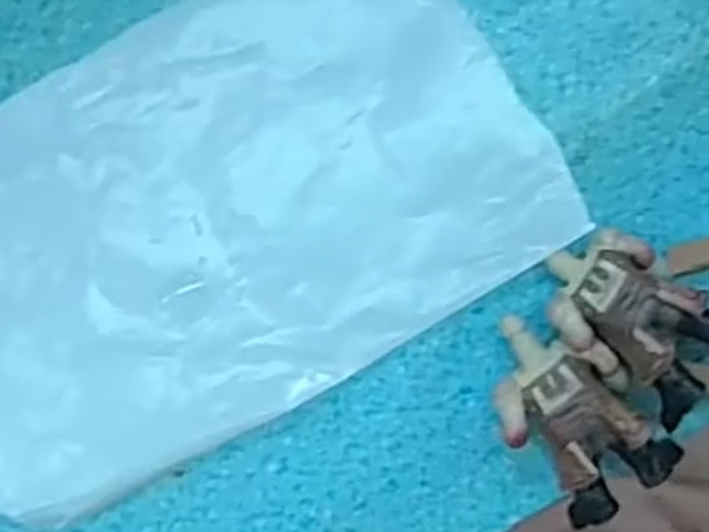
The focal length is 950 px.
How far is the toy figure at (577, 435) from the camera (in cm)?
27.0
